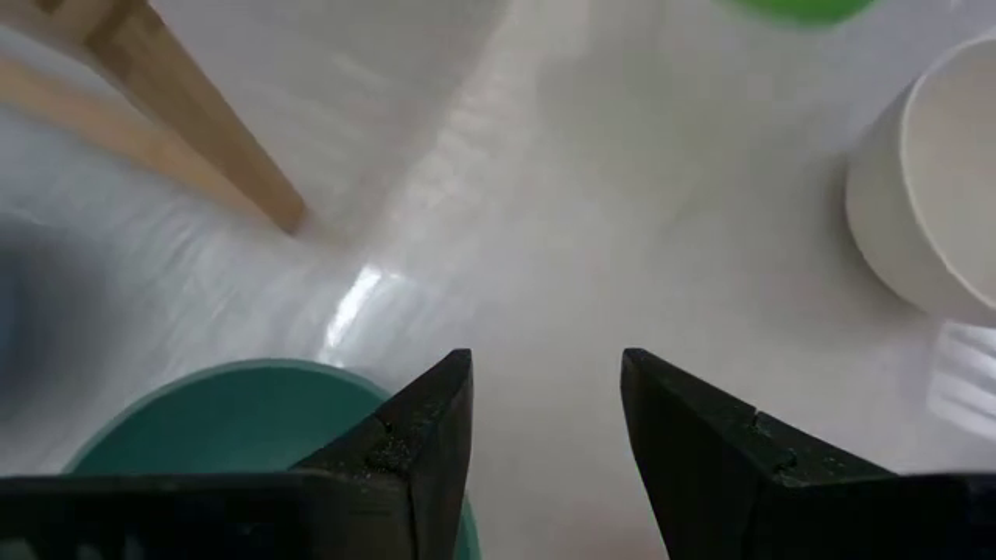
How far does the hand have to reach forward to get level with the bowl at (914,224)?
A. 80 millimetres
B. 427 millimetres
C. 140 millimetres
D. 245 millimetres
C.
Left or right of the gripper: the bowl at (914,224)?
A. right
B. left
A.
